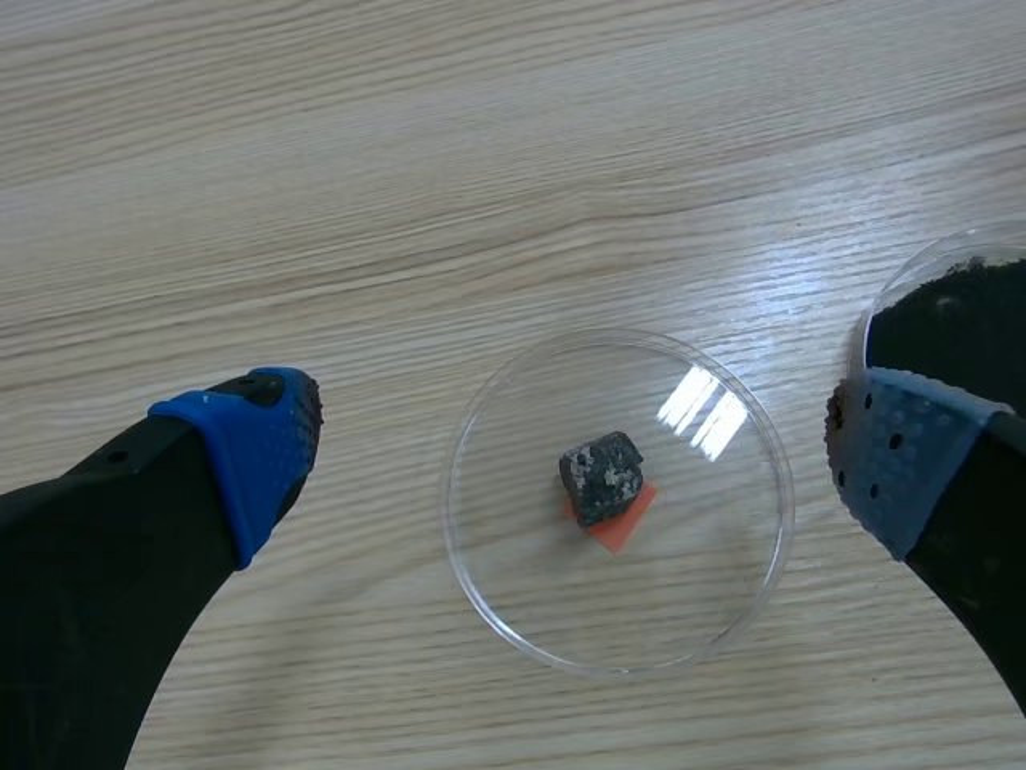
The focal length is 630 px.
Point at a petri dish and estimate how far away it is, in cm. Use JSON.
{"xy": [650, 608], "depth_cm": 16.6}
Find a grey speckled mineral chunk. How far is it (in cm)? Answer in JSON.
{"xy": [600, 472], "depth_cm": 16.3}
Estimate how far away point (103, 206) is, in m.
0.230
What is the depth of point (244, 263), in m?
0.214
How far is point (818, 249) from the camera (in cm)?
19.0
